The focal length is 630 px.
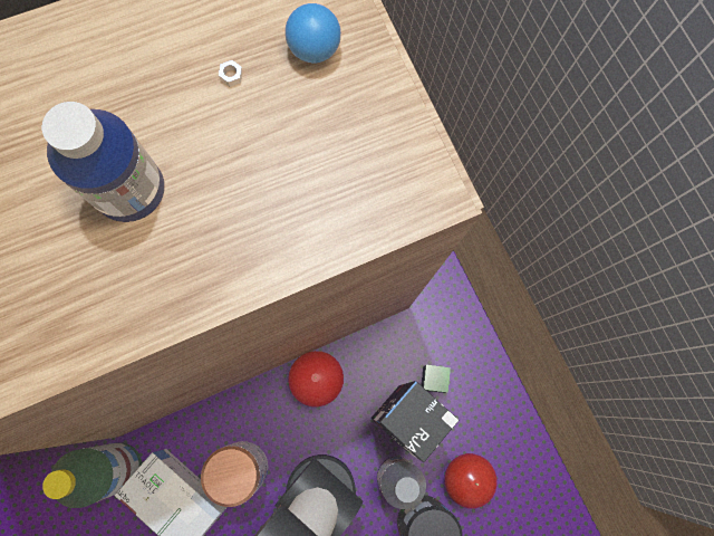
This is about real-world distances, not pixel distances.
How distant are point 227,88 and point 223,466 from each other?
0.502 metres

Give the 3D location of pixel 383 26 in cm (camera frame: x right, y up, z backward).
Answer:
(2.1, 19.6, -51.2)

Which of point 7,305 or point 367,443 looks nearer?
point 7,305

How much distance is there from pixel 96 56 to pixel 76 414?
0.304 meters

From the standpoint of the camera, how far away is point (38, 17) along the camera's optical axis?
50.2cm

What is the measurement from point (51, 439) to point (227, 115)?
1.266 ft

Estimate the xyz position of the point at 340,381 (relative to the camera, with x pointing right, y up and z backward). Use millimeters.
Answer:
(-22, -159, -886)

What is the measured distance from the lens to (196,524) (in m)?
0.824

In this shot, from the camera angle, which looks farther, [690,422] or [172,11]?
[690,422]

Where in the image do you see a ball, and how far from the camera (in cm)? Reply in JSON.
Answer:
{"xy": [312, 32], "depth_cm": 46.4}

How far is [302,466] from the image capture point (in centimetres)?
87.8

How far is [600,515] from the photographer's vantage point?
4.906 feet

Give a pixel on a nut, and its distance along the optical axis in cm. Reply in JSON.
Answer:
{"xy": [230, 67], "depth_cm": 49.4}

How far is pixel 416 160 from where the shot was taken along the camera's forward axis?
48.8 centimetres

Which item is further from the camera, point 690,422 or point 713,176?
point 690,422

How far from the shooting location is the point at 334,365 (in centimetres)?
88.3

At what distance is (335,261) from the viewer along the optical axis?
1.539 feet

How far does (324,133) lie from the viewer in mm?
490

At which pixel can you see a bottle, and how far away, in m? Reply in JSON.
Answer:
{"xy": [92, 474], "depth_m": 0.750}

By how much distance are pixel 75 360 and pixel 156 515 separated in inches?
18.07
